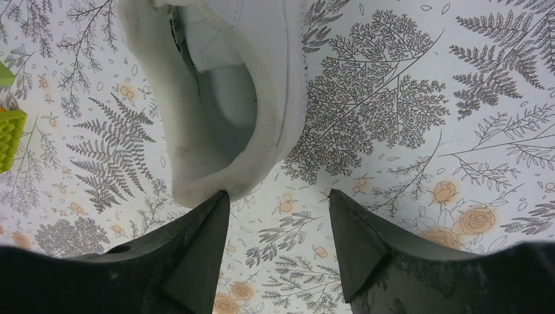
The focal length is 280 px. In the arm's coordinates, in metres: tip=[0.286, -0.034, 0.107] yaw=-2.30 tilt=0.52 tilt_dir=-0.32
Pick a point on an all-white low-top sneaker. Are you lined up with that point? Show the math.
All-white low-top sneaker: at (228, 146)
Going straight down, the gripper lands at: (307, 135)
Gap right in the image ≈ -0.040 m
Gap up in the image ≈ 0.012 m, ignoring height (the point only appears below the landing spot because of the viewpoint)
Image right, in the arm's axes = (cos(yaw), sin(yaw)) = (cos(-2.30), sin(-2.30)) = (-0.666, -0.746)
Image up, in the arm's axes = (-sin(yaw), cos(yaw)) = (0.746, -0.666)
Move = gap right × image right + gap up × image up = -0.040 × (-0.666, -0.746) + 0.012 × (0.746, -0.666) = (0.036, 0.022) m
Target = tip + move = (0.286, -0.034) + (0.036, 0.022) = (0.322, -0.012) m
Distance to move = √(0.036² + 0.022²) = 0.042 m
Lined up (within 0.02 m)? 0.042 ≥ 0.02, so no
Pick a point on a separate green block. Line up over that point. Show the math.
Separate green block: at (12, 118)
Going straight down, the gripper lands at: (307, 135)
Gap right in the image ≈ -0.307 m
Gap up in the image ≈ 0.005 m
Image right, in the arm's axes = (cos(yaw), sin(yaw)) = (cos(-2.30), sin(-2.30)) = (-0.666, -0.746)
Image up, in the arm's axes = (-sin(yaw), cos(yaw)) = (0.746, -0.666)
Move = gap right × image right + gap up × image up = -0.307 × (-0.666, -0.746) + 0.005 × (0.746, -0.666) = (0.208, 0.226) m
Target = tip + move = (0.286, -0.034) + (0.208, 0.226) = (0.494, 0.192) m
Distance to move = √(0.208² + 0.226²) = 0.307 m
Lined up before the move (within 0.02 m)? 0.307 ≥ 0.02, so no
